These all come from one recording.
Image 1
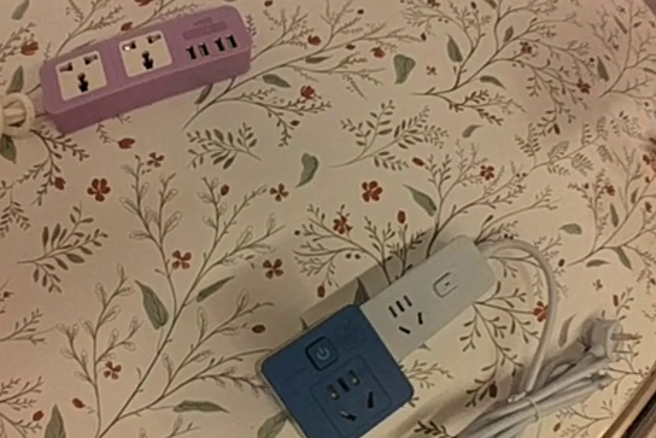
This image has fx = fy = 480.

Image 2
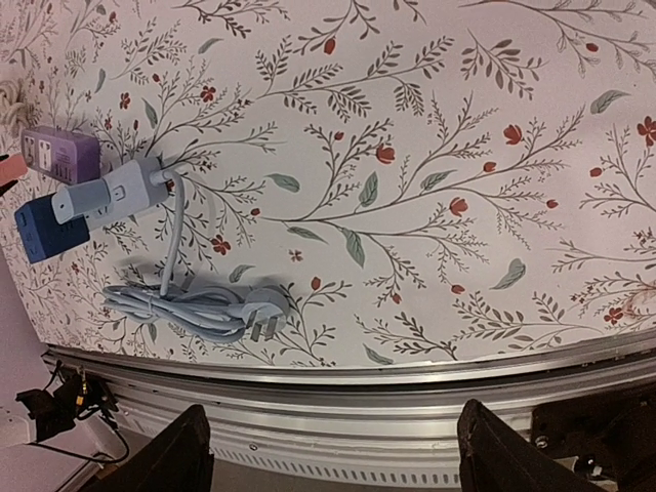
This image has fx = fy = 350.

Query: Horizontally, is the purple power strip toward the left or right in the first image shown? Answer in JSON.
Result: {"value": "left"}
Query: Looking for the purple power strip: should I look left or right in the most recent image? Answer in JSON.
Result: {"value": "left"}
